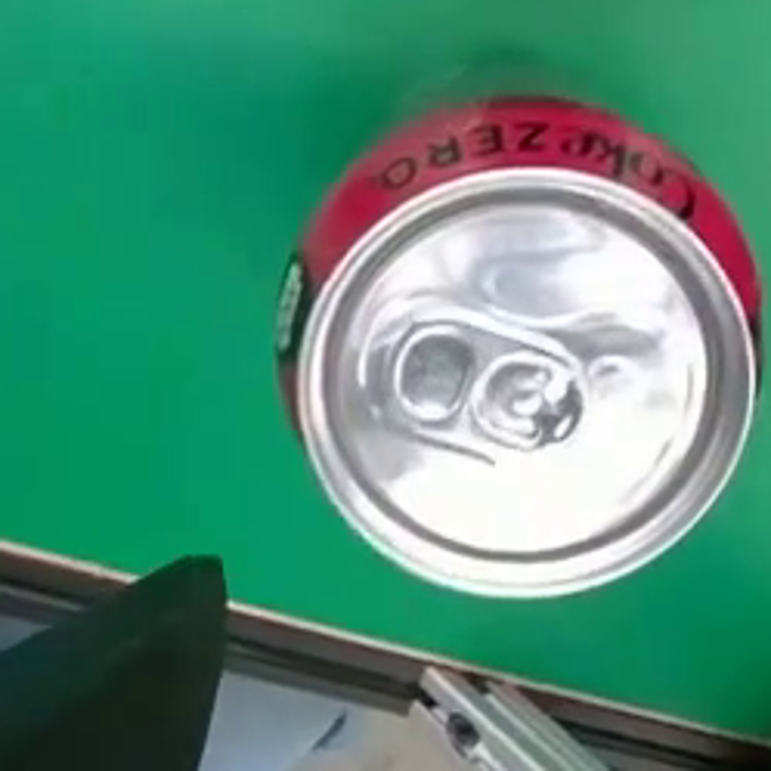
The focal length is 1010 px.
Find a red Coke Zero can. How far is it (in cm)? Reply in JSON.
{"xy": [521, 345], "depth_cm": 12.1}
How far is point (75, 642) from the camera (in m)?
0.081
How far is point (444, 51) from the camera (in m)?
0.218
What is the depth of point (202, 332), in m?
0.246
